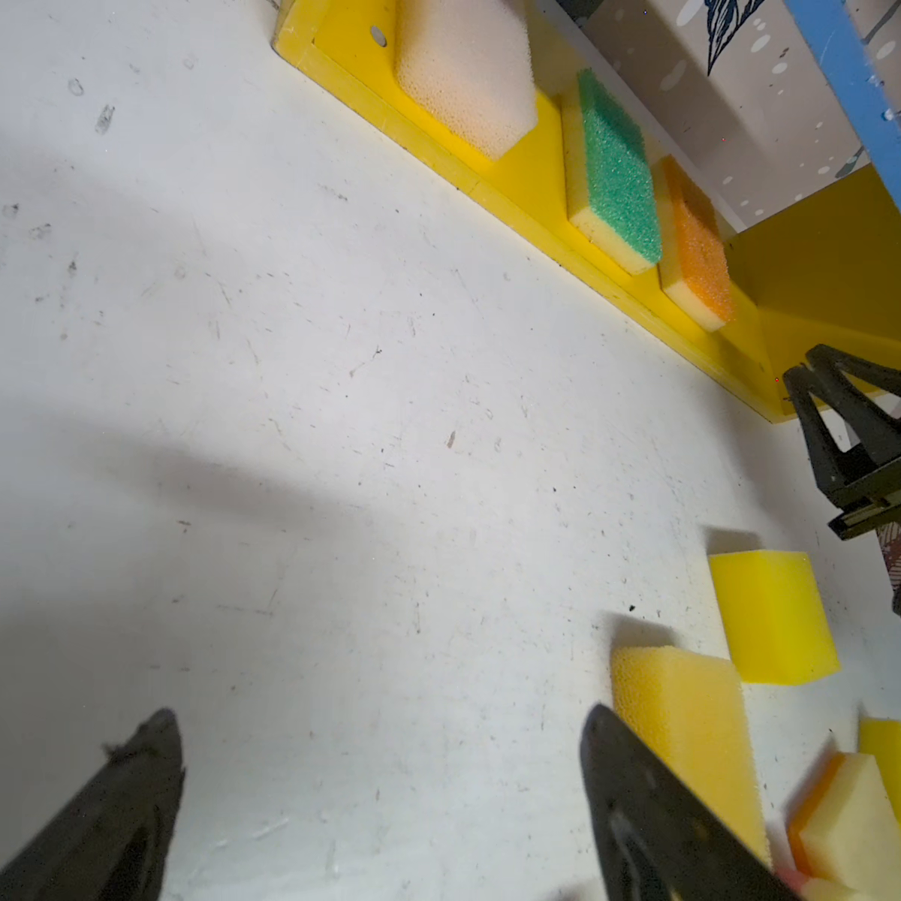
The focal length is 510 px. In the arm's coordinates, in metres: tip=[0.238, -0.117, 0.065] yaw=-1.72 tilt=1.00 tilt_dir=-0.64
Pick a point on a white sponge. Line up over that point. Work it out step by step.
White sponge: at (465, 58)
Going straight down, the gripper lands at: (248, 708)
Error right in the image ≈ 0.062 m
Error up in the image ≈ 0.245 m
Image right, in the arm's axes = (cos(yaw), sin(yaw)) = (cos(-1.72), sin(-1.72)) = (-0.149, -0.989)
Image up, in the arm's axes = (-sin(yaw), cos(yaw)) = (0.989, -0.149)
Move = error right × image right + error up × image up = 0.062 × (-0.149, -0.989) + 0.245 × (0.989, -0.149) = (0.233, -0.098) m
Target = tip + move = (0.238, -0.117) + (0.233, -0.098) = (0.471, -0.215) m
Length of the move = √(0.233² + (-0.098)²) = 0.253 m
Lined up before moving (within 0.02 m)? 0.253 ≥ 0.02, so no
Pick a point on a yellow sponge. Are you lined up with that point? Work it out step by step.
Yellow sponge: at (775, 621)
Going straight down, the gripper lands at: (248, 708)
Error right in the image ≈ 0.305 m
Error up in the image ≈ 0.025 m
Image right, in the arm's axes = (cos(yaw), sin(yaw)) = (cos(-1.72), sin(-1.72)) = (-0.149, -0.989)
Image up, in the arm's axes = (-sin(yaw), cos(yaw)) = (0.989, -0.149)
Move = error right × image right + error up × image up = 0.305 × (-0.149, -0.989) + 0.025 × (0.989, -0.149) = (-0.021, -0.305) m
Target = tip + move = (0.238, -0.117) + (-0.021, -0.305) = (0.217, -0.422) m
Length of the move = √((-0.021)² + (-0.305)²) = 0.306 m
Lined up (within 0.02 m)? 0.306 ≥ 0.02, so no
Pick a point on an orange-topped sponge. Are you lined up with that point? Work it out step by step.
Orange-topped sponge: at (694, 279)
Going straight down, the gripper lands at: (248, 708)
Error right in the image ≈ 0.288 m
Error up in the image ≈ 0.235 m
Image right, in the arm's axes = (cos(yaw), sin(yaw)) = (cos(-1.72), sin(-1.72)) = (-0.149, -0.989)
Image up, in the arm's axes = (-sin(yaw), cos(yaw)) = (0.989, -0.149)
Move = error right × image right + error up × image up = 0.288 × (-0.149, -0.989) + 0.235 × (0.989, -0.149) = (0.190, -0.320) m
Target = tip + move = (0.238, -0.117) + (0.190, -0.320) = (0.428, -0.437) m
Length of the move = √(0.190² + (-0.320)²) = 0.372 m
Lined up (within 0.02 m)? 0.372 ≥ 0.02, so no
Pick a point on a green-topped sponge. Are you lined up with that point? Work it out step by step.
Green-topped sponge: at (604, 161)
Going straight down, the gripper lands at: (248, 708)
Error right in the image ≈ 0.189 m
Error up in the image ≈ 0.272 m
Image right, in the arm's axes = (cos(yaw), sin(yaw)) = (cos(-1.72), sin(-1.72)) = (-0.149, -0.989)
Image up, in the arm's axes = (-sin(yaw), cos(yaw)) = (0.989, -0.149)
Move = error right × image right + error up × image up = 0.189 × (-0.149, -0.989) + 0.272 × (0.989, -0.149) = (0.241, -0.227) m
Target = tip + move = (0.238, -0.117) + (0.241, -0.227) = (0.479, -0.344) m
Length of the move = √(0.241² + (-0.227)²) = 0.331 m
Lined up (within 0.02 m)? 0.331 ≥ 0.02, so no
